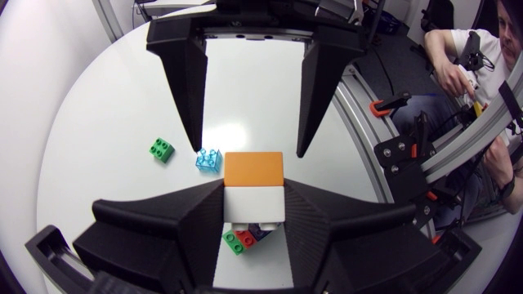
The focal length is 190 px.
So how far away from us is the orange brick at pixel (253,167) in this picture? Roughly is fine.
10 centimeters

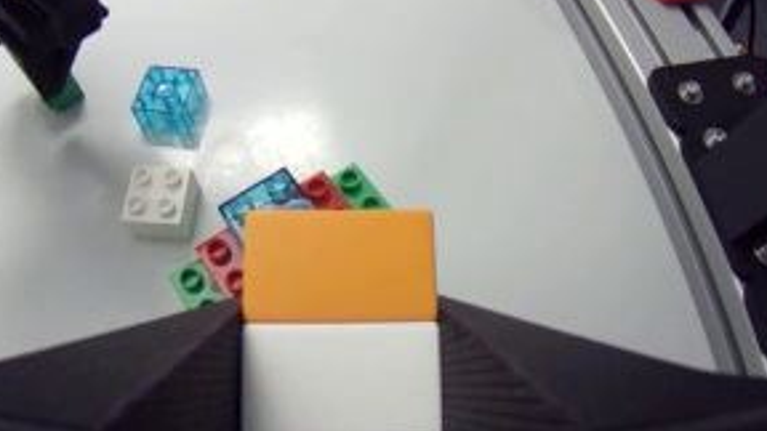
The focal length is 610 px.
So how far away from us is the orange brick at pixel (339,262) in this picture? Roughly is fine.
10 centimeters

